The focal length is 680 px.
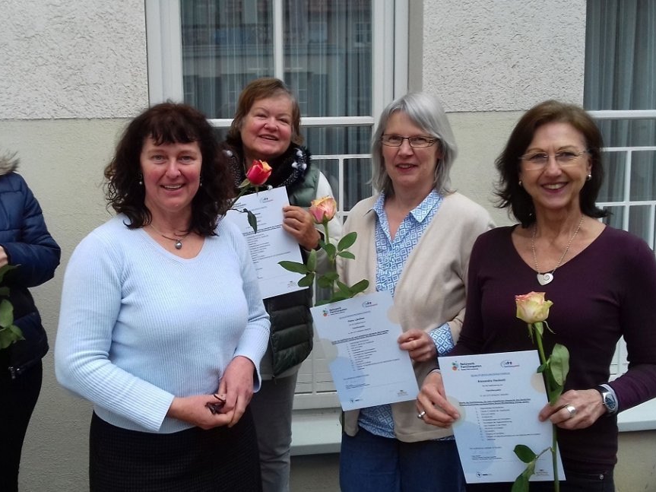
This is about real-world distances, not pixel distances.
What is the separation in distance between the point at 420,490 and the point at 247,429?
60 centimetres

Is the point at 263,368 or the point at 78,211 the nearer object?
the point at 263,368

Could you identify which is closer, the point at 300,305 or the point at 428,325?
the point at 428,325

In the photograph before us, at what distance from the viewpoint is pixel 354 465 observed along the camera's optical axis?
226cm

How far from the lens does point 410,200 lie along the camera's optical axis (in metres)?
2.26

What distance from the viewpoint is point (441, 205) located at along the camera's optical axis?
221 centimetres

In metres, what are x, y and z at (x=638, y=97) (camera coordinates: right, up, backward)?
(1.82, 0.87, -4.09)

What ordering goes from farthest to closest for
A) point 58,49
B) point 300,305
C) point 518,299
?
point 58,49 → point 300,305 → point 518,299

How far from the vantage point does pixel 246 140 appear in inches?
98.9

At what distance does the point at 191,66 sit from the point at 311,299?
1.50 m

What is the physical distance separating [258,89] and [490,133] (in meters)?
1.50

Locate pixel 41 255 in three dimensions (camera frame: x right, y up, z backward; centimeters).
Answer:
(-98, -3, -226)

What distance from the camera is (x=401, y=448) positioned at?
219 centimetres

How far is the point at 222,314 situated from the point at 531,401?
2.72 feet

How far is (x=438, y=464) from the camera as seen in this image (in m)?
2.15

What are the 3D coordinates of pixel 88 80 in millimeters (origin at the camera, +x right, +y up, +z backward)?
(-1147, 791, -3176)

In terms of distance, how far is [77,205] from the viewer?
3213 mm

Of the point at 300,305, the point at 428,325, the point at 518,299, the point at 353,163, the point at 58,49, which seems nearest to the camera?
the point at 518,299

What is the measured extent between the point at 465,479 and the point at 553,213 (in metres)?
0.80

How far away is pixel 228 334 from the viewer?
1.83 meters

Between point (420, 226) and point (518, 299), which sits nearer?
point (518, 299)

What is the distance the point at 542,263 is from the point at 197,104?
2.25 m

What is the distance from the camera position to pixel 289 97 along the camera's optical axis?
2.55 m
